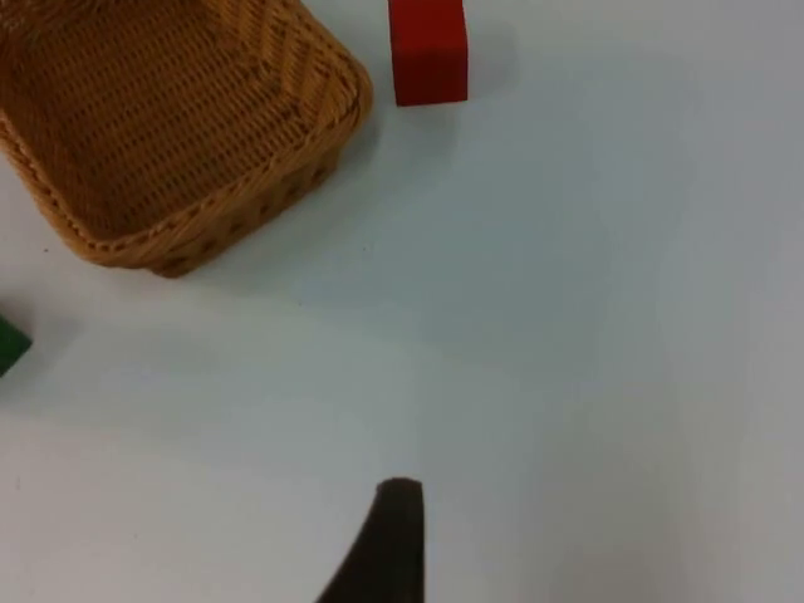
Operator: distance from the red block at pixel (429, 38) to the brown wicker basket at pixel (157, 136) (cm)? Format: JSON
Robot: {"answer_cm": 18.9}
